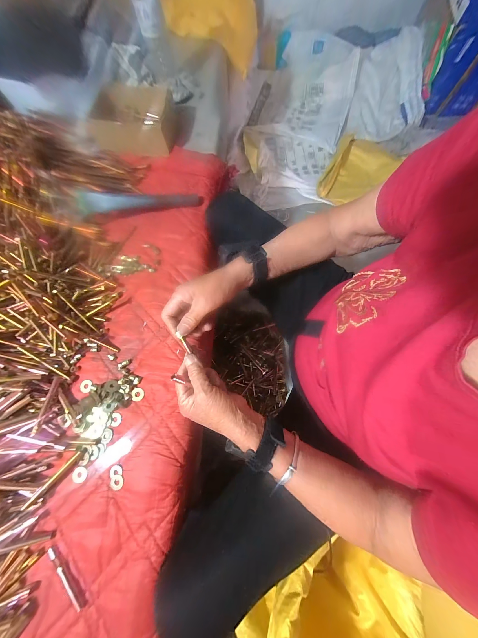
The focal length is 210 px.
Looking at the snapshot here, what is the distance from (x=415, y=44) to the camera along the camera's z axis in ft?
3.074

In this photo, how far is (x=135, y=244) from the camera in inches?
18.45

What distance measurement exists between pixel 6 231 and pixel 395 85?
1.618 metres

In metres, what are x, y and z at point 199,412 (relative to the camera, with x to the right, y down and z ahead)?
(-0.050, 0.119, 0.275)

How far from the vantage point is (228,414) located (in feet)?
0.883

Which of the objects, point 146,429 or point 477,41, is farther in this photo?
point 477,41

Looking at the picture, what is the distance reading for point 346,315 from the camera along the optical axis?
0.888ft

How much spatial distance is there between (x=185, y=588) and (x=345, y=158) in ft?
4.548

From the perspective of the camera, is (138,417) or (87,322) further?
(87,322)

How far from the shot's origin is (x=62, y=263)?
1.429ft

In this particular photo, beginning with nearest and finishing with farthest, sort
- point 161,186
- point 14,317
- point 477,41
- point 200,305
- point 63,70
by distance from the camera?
1. point 200,305
2. point 14,317
3. point 161,186
4. point 63,70
5. point 477,41

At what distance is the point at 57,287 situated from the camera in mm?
399

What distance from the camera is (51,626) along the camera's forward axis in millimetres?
291

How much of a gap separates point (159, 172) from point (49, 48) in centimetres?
41.1

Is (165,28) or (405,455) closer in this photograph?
(405,455)

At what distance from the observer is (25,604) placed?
29.4 cm

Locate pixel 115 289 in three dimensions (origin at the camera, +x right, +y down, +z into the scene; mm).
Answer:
(-251, -60, 438)

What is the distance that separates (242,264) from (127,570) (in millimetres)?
466

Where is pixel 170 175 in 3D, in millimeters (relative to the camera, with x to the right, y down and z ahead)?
(-165, -347, 520)

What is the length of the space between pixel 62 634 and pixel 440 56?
203.7cm

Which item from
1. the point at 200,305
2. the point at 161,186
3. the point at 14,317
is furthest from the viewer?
the point at 161,186

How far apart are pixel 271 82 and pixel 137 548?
183.6 cm

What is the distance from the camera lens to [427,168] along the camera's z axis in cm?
20.7
